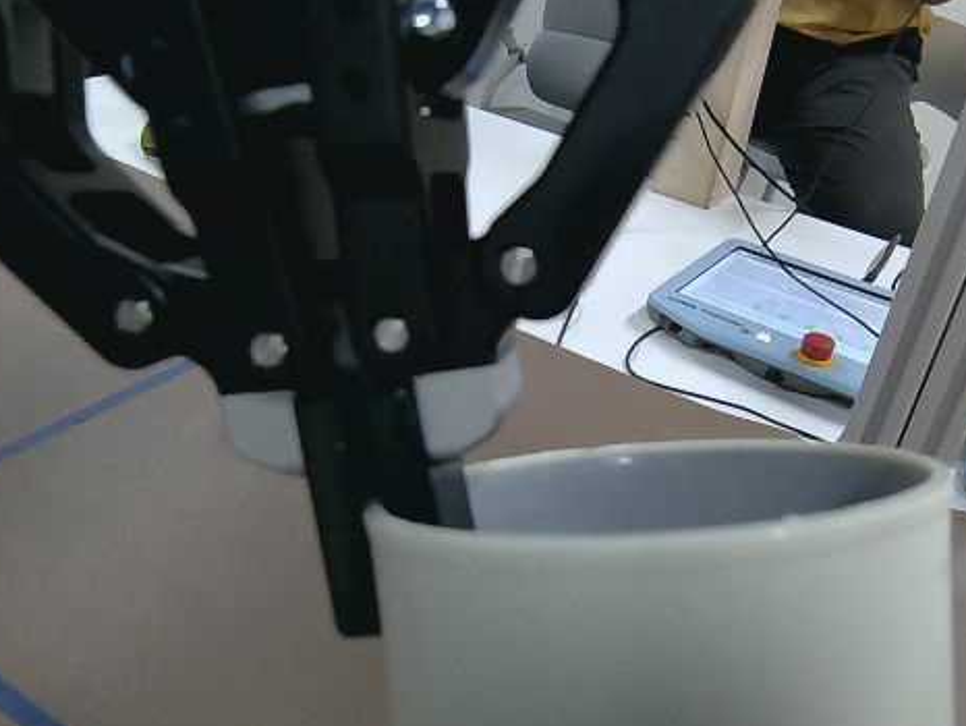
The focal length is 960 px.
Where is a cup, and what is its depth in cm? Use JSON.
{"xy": [670, 675], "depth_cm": 11.2}
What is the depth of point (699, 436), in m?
0.607
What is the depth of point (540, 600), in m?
0.107
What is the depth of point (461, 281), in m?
0.133
